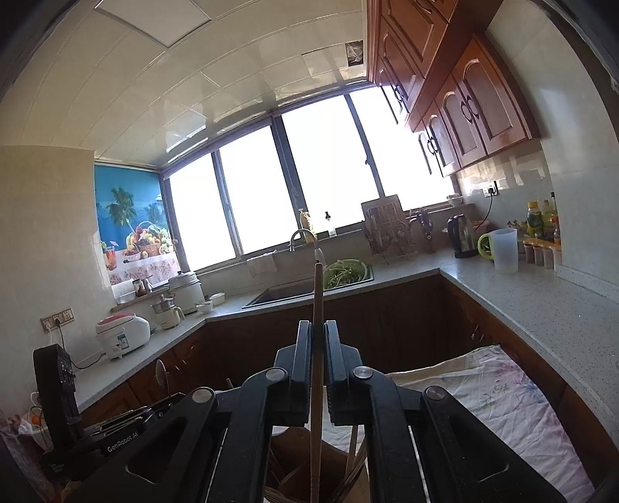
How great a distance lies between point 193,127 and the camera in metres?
1.610

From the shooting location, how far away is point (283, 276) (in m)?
1.814

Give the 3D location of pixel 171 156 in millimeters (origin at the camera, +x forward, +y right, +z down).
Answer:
(1973, -1486, -1133)

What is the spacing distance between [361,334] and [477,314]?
2.175ft

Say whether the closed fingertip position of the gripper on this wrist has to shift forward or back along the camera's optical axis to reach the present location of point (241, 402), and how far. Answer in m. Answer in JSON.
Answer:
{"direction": "back", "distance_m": 0.065}

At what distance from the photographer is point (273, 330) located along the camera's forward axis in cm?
131.3

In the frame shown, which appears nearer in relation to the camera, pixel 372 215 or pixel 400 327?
pixel 400 327

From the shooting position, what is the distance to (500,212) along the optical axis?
1088 mm

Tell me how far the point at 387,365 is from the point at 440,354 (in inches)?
12.59

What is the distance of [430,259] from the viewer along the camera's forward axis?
50.26 inches

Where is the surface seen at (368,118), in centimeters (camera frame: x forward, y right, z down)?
(167.7, 45.0, -122.7)

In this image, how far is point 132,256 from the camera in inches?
61.49

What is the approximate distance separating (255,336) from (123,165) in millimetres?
1947

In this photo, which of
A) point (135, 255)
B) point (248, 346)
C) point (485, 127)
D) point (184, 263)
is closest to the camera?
point (485, 127)

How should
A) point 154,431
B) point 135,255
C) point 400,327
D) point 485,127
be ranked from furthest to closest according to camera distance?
point 135,255 → point 400,327 → point 485,127 → point 154,431

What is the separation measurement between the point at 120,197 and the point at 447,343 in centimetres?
262.6

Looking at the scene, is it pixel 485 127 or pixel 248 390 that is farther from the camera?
pixel 485 127

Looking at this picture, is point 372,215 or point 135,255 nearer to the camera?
point 372,215

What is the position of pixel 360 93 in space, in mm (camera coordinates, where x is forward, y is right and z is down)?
(1642, 397, -1494)

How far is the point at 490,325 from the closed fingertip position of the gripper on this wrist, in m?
0.721

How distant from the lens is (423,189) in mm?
1674

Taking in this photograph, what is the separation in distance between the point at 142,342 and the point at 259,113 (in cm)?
201.0

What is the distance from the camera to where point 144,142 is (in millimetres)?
1419

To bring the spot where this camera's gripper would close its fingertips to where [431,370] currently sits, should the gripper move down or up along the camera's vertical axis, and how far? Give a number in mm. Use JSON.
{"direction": "down", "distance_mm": 198}

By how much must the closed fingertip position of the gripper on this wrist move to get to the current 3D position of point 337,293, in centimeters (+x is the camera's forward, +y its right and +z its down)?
(107.5, 11.4, 10.7)

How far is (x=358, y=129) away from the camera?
170.4cm

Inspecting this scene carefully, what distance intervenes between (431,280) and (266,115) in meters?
1.864
